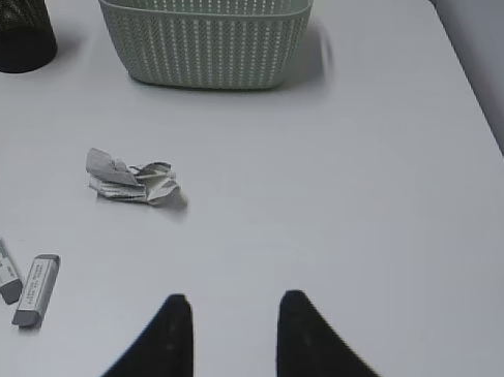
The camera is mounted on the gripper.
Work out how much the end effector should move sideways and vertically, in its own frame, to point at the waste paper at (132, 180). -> Move 7.8 cm to the left and 5.9 cm down.
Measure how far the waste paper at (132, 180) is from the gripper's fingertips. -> 30.1 cm from the fingertips.
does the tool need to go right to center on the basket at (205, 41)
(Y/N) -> N.
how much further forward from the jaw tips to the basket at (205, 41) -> The basket at (205, 41): 38.0 cm.
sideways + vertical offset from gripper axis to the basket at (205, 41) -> Aligning the claw with the basket at (205, 41) in the gripper frame takes 2.2 cm to the left and 3.7 cm up.
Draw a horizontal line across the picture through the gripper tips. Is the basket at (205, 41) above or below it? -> In the picture, the basket at (205, 41) is above the gripper tips.
